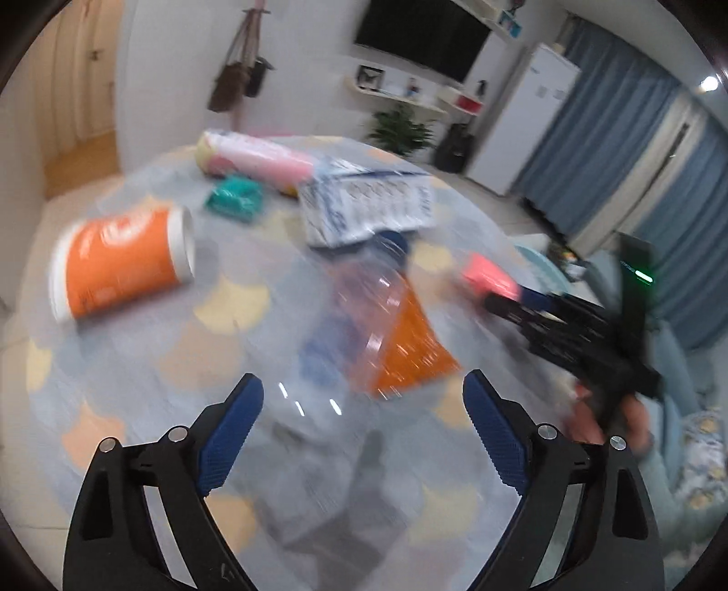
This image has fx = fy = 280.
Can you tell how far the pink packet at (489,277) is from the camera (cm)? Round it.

22

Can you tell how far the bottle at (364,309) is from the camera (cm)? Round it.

19

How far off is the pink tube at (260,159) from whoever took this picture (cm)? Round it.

22

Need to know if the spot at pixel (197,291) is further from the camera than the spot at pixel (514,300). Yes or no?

no

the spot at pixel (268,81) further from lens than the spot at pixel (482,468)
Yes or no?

yes

